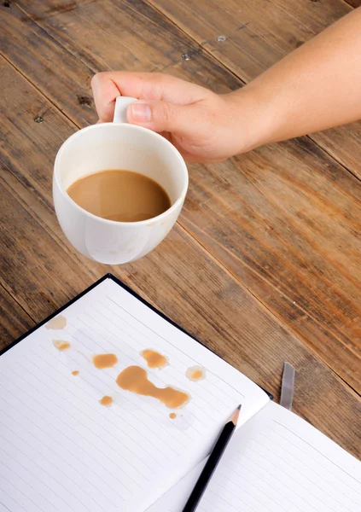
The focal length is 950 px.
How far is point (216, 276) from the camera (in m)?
0.757
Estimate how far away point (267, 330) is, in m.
0.736
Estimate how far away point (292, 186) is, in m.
0.813
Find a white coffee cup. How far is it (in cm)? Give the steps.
Position in the image: (118, 156)
Opposite edges: (106, 262), (130, 98)
Span in pixels = sqrt((130 - 106)^2 + (262 - 98)^2) = 166 px
Actual span ≈ 11.2 cm
Distance = focal length * actual span / span in pixels = 950 * 11.2 / 166 = 64.1 cm
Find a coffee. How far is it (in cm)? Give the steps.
Position in the image: (119, 195)
Opposite edges: (67, 189), (170, 201)
Span in pixels = sqrt((170 - 67)^2 + (201 - 189)^2) = 104 px
Actual span ≈ 7.2 cm
Distance = focal length * actual span / span in pixels = 950 * 7.2 / 104 = 65.8 cm
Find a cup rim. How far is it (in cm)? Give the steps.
Position in the image: (136, 129)
Opposite edges: (55, 161), (187, 187)
Span in pixels = sqrt((187 - 55)^2 + (187 - 161)^2) = 135 px
Actual span ≈ 8.8 cm
Distance = focal length * actual span / span in pixels = 950 * 8.8 / 135 = 61.9 cm
